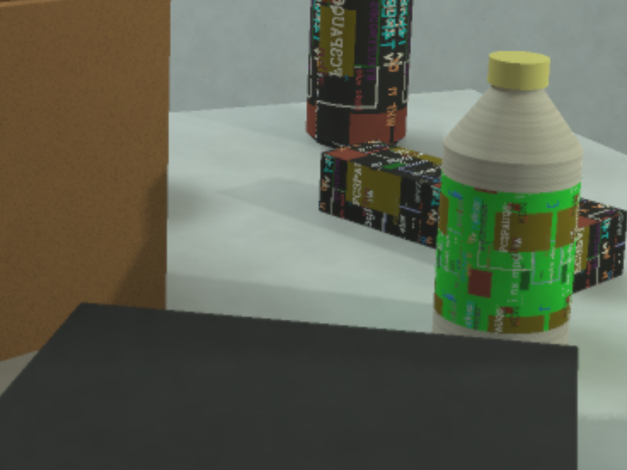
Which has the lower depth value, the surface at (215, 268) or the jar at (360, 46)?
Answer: the surface at (215, 268)
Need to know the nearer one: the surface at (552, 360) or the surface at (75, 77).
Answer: the surface at (552, 360)
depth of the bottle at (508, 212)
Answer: 777 mm
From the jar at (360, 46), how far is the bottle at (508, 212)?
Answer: 383 mm
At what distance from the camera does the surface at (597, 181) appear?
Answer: 1113 mm
